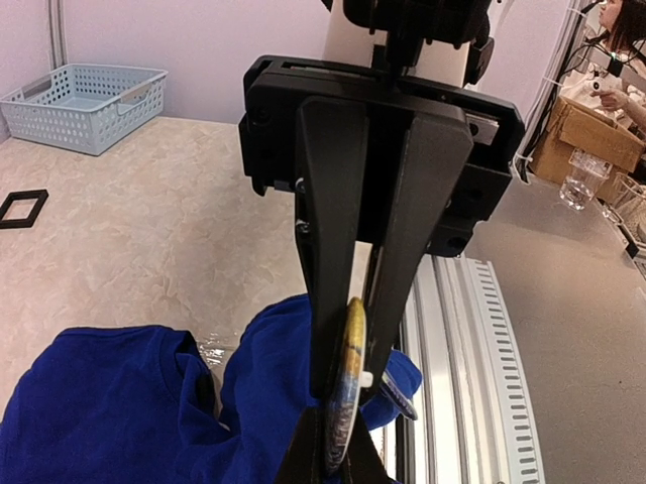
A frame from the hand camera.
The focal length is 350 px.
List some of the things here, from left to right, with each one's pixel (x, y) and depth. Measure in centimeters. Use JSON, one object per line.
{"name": "black square frame", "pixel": [41, 196], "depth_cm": 37.1}
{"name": "light blue plastic basket", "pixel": [88, 109], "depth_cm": 40.5}
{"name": "cardboard box", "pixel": [571, 125], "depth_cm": 55.7}
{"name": "clear plastic cup", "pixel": [587, 172], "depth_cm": 56.8}

